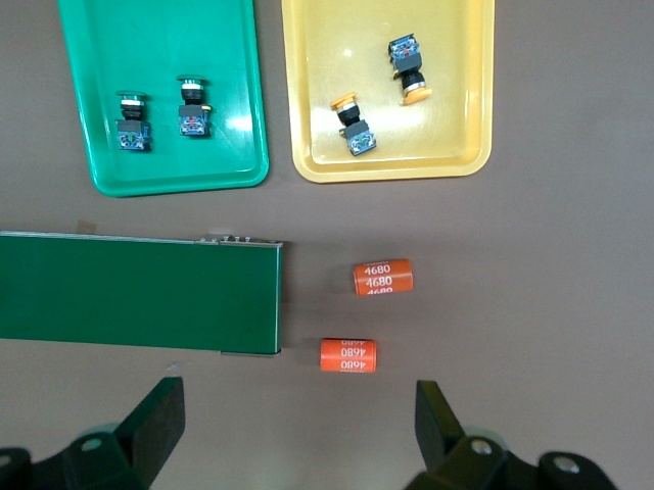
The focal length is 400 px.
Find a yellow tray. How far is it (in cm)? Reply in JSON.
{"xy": [436, 137], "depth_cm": 54.7}
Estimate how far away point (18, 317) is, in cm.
54.1
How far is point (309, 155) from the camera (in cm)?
55.2
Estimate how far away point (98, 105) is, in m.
0.55
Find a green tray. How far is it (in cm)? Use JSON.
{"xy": [126, 45], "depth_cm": 53.7}
